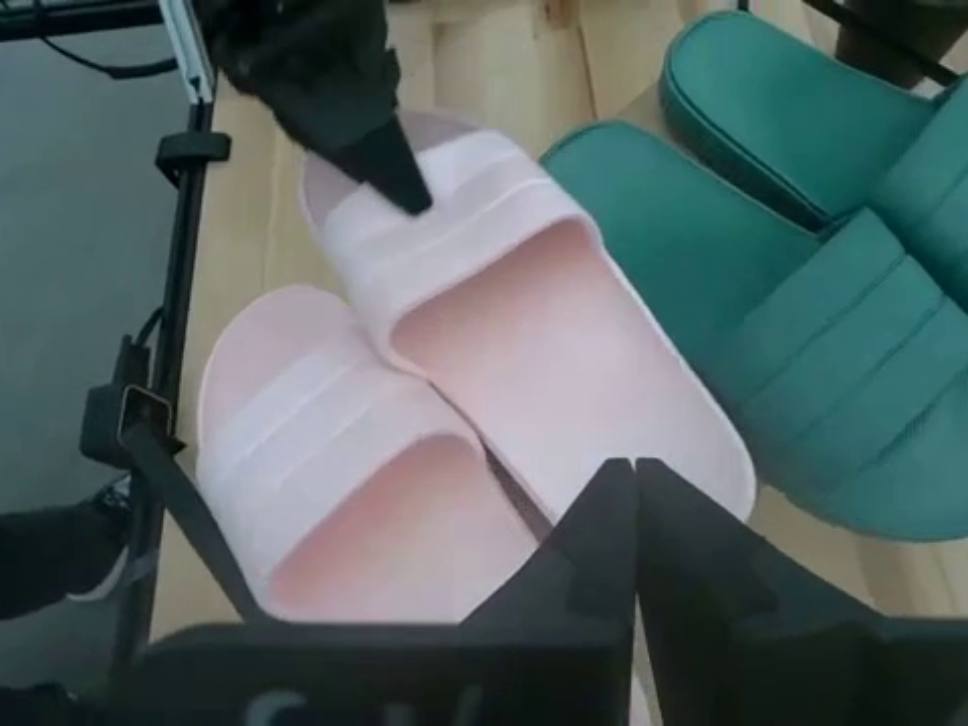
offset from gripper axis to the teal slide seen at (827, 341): 8.7 cm to the right; 2.5 cm down.
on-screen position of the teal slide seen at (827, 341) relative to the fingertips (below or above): Above.
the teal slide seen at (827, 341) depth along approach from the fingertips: 14.7 cm.
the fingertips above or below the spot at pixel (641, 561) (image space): Above.
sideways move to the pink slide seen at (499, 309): 4.4 cm to the left.
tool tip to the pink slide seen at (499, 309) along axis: 17.3 cm.
